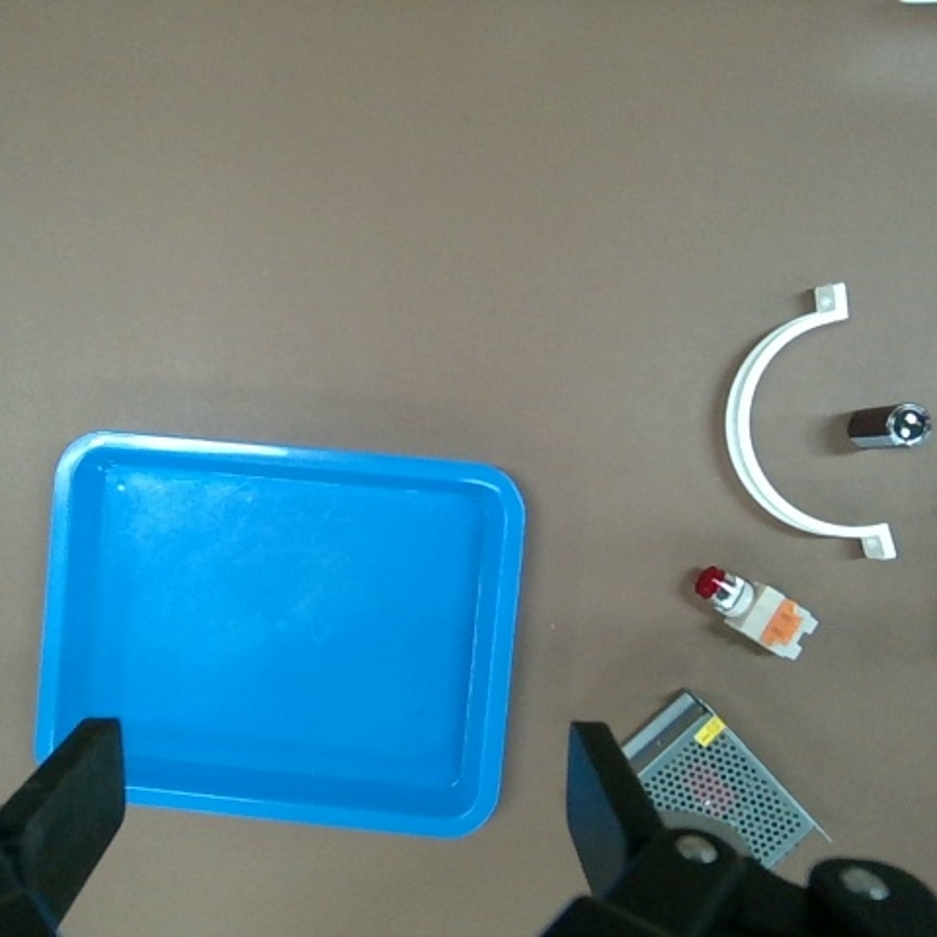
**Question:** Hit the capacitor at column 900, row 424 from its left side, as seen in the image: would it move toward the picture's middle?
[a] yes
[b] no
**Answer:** b

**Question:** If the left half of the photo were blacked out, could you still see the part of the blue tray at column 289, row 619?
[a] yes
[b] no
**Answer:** b

